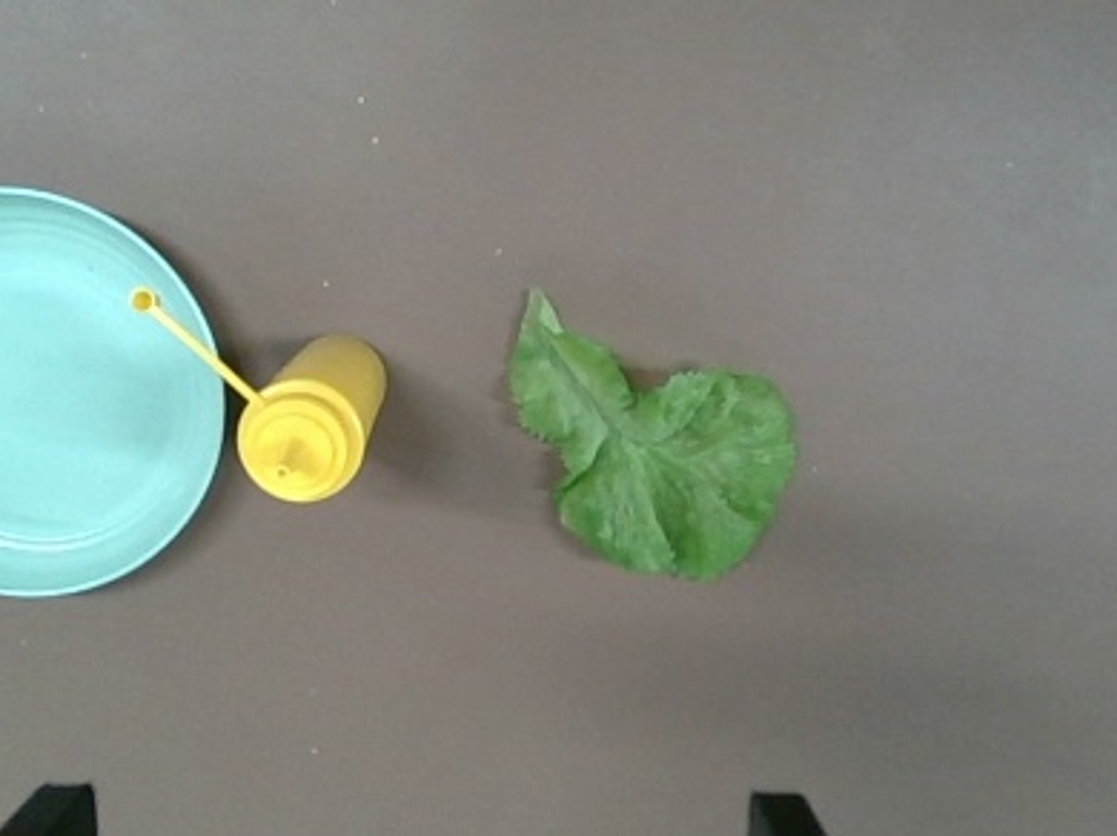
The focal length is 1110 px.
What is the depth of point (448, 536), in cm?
57.3
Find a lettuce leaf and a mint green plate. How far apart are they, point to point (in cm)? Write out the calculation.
Lettuce leaf: pixel (680, 465), depth ≈ 55.7 cm
Mint green plate: pixel (18, 430), depth ≈ 54.8 cm
Offset across the image ≈ 33.0 cm
Depth offset = 55.7 − 54.8 = 0.9 cm
Total distance = √(offset across the image² + depth offset²) = √(33.0² + 0.9²) = 33.0 cm
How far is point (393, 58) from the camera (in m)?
0.527
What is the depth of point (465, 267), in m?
0.548
